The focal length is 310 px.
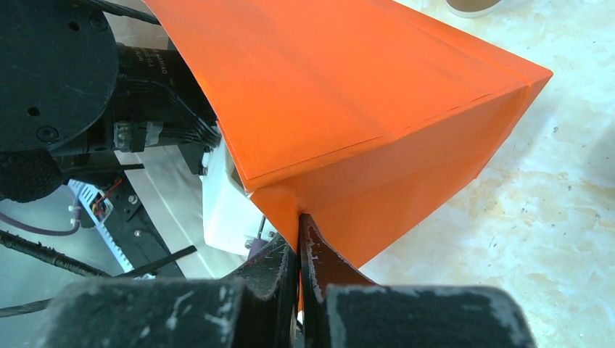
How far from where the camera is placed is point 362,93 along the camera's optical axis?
0.495 ft

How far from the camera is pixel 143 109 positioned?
162 millimetres

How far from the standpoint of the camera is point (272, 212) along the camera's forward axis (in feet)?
0.384

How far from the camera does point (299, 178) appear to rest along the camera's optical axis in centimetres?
11.5

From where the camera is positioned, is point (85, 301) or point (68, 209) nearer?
point (85, 301)

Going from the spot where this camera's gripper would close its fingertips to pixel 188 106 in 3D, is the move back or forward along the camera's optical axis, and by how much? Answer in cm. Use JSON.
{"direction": "forward", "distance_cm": 2.3}

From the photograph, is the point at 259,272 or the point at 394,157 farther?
the point at 394,157

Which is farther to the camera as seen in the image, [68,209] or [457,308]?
[68,209]

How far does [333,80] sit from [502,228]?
23.3 centimetres

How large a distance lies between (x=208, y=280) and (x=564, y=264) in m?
0.327

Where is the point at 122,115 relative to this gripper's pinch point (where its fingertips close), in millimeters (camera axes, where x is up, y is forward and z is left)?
(51, 8, 90)

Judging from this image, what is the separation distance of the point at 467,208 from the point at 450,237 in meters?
0.032

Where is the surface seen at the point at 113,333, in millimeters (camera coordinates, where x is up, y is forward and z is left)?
(-15, 30, 19)

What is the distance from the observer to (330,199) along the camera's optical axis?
137mm

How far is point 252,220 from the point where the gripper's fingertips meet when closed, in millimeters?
28

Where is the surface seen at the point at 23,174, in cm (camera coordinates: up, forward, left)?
(0.1, 13.8, 12.7)

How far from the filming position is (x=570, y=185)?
0.275 metres

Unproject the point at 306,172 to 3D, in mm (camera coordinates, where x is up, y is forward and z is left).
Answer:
(1, 114, 1)

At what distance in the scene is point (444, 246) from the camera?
30.0 cm

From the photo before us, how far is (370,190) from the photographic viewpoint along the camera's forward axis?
153 mm

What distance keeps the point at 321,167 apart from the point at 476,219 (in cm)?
24.0

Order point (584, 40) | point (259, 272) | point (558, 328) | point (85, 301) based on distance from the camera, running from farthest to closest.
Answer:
1. point (584, 40)
2. point (558, 328)
3. point (259, 272)
4. point (85, 301)

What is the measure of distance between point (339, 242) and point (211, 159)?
0.089 m

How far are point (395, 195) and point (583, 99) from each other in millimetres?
251

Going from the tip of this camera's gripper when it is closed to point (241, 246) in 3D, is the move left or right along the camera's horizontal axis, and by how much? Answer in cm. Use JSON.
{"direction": "left", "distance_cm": 3.2}

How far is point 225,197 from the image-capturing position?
15.8 cm

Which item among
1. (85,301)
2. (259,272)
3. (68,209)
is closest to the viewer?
(85,301)
